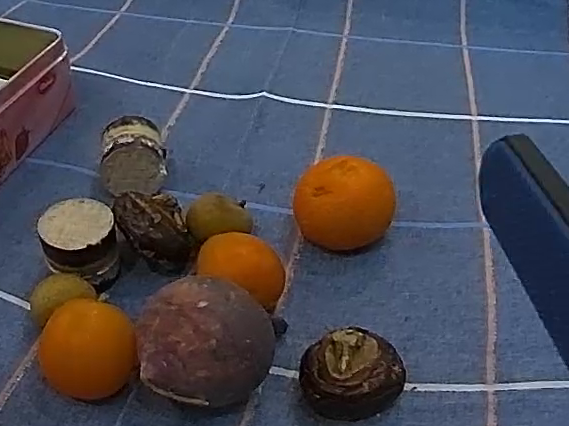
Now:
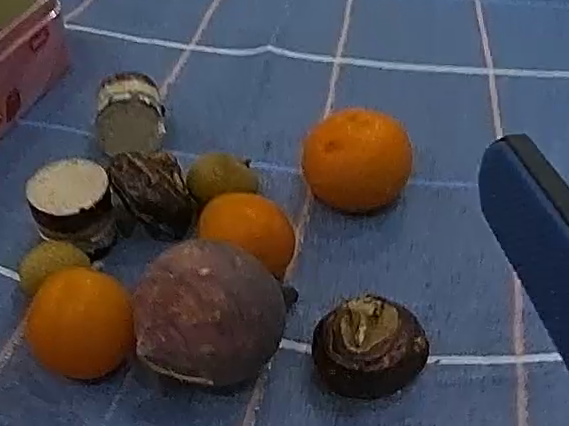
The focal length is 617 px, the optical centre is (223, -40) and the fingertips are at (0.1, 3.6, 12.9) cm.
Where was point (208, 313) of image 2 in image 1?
[204, 341]
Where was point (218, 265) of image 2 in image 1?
[214, 299]
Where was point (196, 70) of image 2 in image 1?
[194, 114]
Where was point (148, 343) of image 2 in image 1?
[150, 368]
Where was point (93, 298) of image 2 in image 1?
[99, 327]
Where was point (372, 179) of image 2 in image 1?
[357, 221]
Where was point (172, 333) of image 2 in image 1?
[172, 359]
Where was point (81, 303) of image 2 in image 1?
[88, 331]
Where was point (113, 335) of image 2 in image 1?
[117, 360]
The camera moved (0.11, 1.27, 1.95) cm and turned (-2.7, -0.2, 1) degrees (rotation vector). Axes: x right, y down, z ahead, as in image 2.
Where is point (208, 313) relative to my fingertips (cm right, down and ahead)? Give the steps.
Match in image 1: (204, 341)
Lens distortion: too large to triangulate
Depth: about 15.7 cm
Right of the camera: about -0.4 cm
Down from the camera: about 10.2 cm
Offset = (right, down, depth) - fingertips = (-0.4, 10.2, 15.7) - (0.1, 3.6, 12.9) = (-0.5, 6.6, 2.8) cm
Is that point where the fingertips would close? no
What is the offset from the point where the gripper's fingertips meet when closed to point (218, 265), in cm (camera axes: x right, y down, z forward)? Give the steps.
Match in image 1: (214, 299)
Lens distortion: too large to triangulate
Depth: about 16.9 cm
Right of the camera: about -0.1 cm
Down from the camera: about 9.2 cm
Offset = (right, down, depth) - fingertips = (-0.1, 9.2, 16.9) - (0.1, 3.6, 12.9) = (-0.2, 5.6, 4.0) cm
Is that point where the fingertips would close? no
